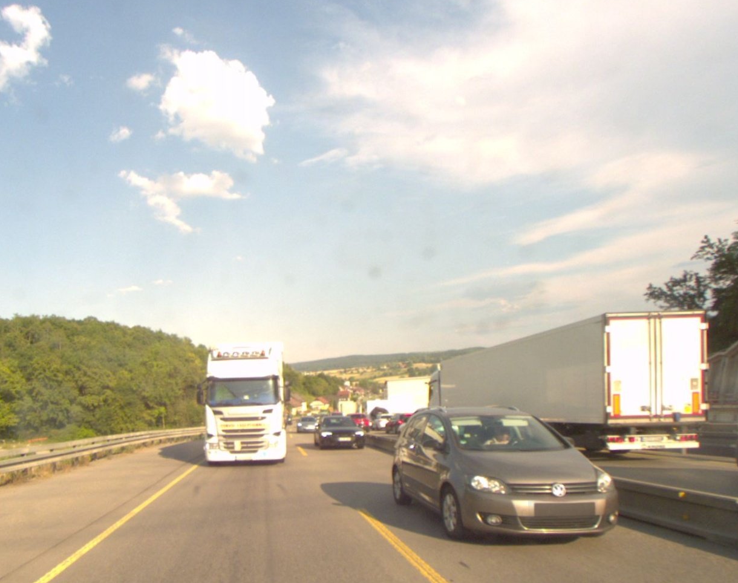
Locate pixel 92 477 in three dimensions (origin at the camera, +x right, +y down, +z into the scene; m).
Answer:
(-7.75, 4.99, 13.65)

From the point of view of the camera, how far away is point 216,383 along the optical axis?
16390 millimetres

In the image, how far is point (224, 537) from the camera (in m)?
6.81

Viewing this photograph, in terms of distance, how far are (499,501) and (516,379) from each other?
14.6 m

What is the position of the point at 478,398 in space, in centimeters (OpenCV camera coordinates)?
(434, 449, 2398)

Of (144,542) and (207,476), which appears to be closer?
(144,542)

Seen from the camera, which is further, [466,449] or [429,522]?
[466,449]

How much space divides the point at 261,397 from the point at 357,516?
10.3 m

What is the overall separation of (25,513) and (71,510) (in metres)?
0.80

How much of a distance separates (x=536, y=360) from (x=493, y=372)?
133 inches

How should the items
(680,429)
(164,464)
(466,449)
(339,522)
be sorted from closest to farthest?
(339,522) → (466,449) → (680,429) → (164,464)

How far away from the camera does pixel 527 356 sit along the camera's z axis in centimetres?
2013

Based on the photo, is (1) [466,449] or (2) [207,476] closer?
(1) [466,449]

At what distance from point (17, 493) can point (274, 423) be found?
25.8 feet

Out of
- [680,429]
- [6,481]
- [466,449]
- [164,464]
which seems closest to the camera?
[466,449]

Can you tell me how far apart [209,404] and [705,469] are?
12882mm

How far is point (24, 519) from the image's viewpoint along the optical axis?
7794 mm

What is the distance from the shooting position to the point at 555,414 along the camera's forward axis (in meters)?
18.1

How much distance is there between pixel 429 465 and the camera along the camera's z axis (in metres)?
7.49

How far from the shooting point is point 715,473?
13.9 metres

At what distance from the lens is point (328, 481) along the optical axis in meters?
12.6

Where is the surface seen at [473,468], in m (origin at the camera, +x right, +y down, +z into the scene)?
(1.30, 2.25, 7.19)

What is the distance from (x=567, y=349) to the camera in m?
17.7
